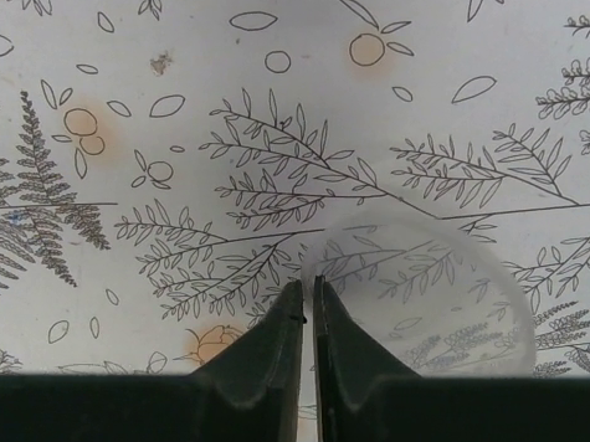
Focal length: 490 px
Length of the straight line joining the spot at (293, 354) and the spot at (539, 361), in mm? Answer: approx 114 mm
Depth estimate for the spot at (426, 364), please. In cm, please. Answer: The spot at (426, 364) sits about 16.5 cm away.
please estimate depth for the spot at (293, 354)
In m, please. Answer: Depth: 0.089 m.
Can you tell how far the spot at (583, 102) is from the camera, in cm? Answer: Roughly 12.4 cm from the viewpoint.
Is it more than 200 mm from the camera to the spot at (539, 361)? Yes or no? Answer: No
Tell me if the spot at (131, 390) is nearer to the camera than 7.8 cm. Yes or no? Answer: Yes
